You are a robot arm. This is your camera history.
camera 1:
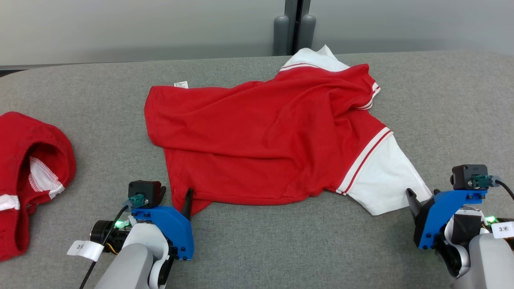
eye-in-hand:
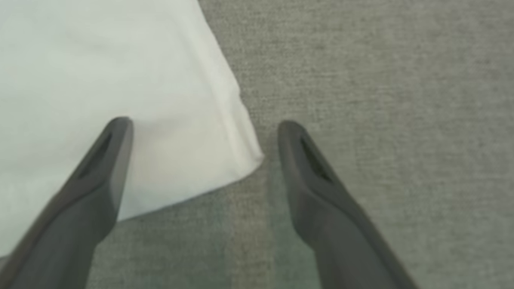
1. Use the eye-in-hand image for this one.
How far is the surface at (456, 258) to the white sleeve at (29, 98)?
Looks like 13.5 cm.
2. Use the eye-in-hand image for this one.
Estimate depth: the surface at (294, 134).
The surface at (294, 134) sits about 10.0 cm away.
